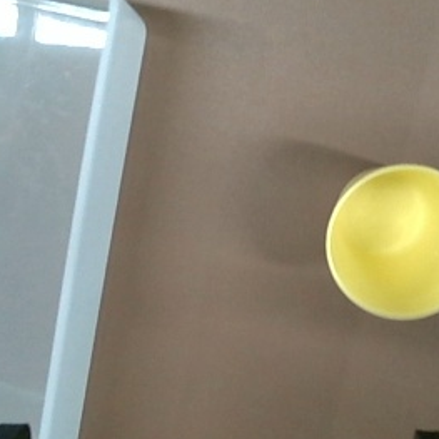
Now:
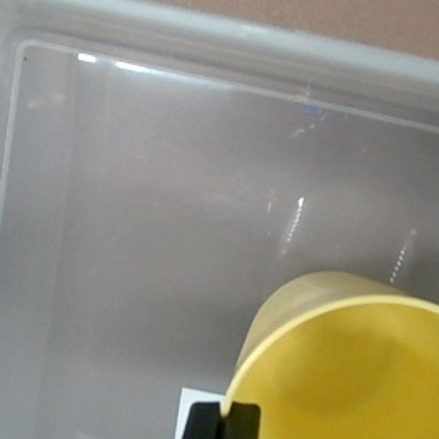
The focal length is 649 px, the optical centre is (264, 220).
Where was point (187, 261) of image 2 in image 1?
out of view
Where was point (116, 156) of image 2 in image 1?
out of view
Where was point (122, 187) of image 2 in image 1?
out of view
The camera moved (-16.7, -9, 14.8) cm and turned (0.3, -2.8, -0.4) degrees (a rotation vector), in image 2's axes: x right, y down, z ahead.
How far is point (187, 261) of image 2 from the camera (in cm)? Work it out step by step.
Same point in image 1: out of view, so can't triangulate
Estimated depth ~ 25.6 cm
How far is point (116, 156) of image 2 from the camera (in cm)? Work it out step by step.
Same point in image 1: out of view, so can't triangulate
Estimated depth ~ 25.1 cm
